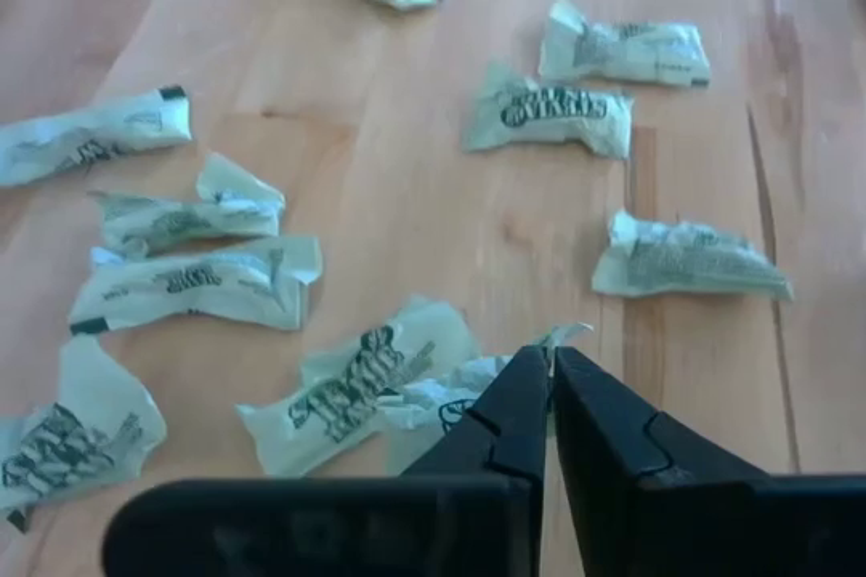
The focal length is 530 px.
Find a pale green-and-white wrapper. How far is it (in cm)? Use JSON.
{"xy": [685, 257], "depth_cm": 14.3}
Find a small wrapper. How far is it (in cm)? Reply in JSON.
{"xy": [122, 127], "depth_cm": 15.5}
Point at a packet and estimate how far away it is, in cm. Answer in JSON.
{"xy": [241, 282], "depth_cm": 13.5}
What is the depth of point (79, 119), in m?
0.159
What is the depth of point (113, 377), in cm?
11.2
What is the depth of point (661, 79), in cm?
18.1
